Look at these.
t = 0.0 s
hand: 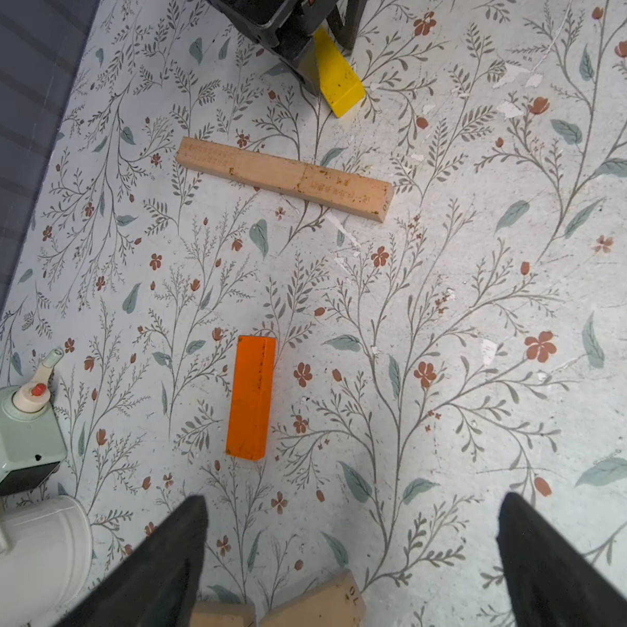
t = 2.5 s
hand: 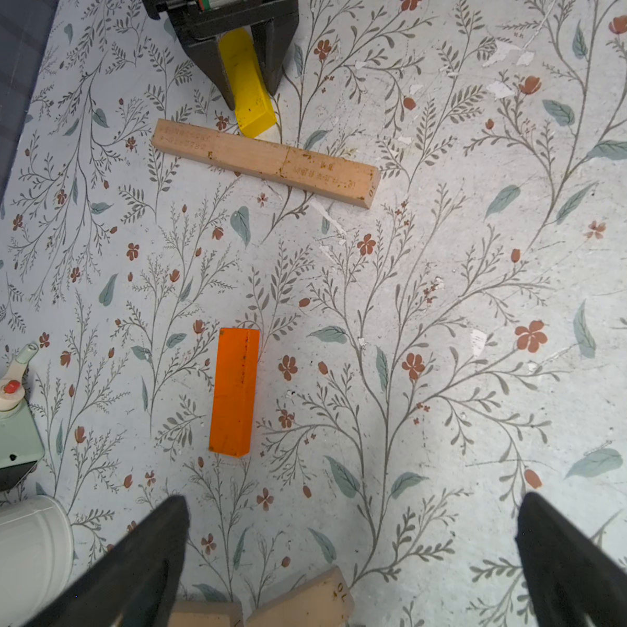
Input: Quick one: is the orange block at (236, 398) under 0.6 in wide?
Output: No
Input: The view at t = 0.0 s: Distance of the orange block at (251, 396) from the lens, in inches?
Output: About 10.8 in
